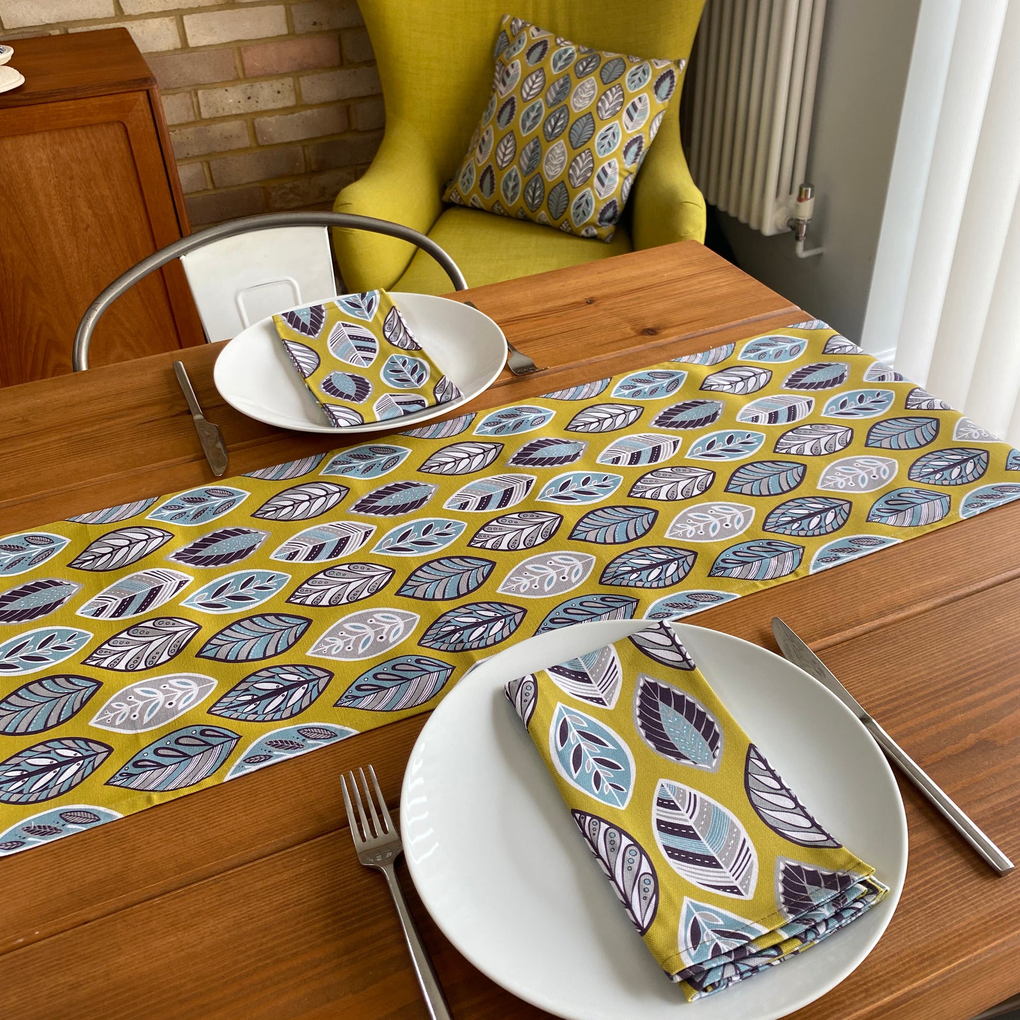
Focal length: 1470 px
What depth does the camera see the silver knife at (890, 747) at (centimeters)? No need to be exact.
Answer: 91 cm
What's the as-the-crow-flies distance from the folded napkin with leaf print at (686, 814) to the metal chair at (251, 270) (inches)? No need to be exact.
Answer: 34 in
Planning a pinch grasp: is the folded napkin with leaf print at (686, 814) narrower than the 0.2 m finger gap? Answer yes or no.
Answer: Yes
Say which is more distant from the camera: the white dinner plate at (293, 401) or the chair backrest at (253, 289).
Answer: The chair backrest
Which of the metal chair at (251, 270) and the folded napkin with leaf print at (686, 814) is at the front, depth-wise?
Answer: The folded napkin with leaf print
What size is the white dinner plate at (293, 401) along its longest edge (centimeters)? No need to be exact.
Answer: 24 cm
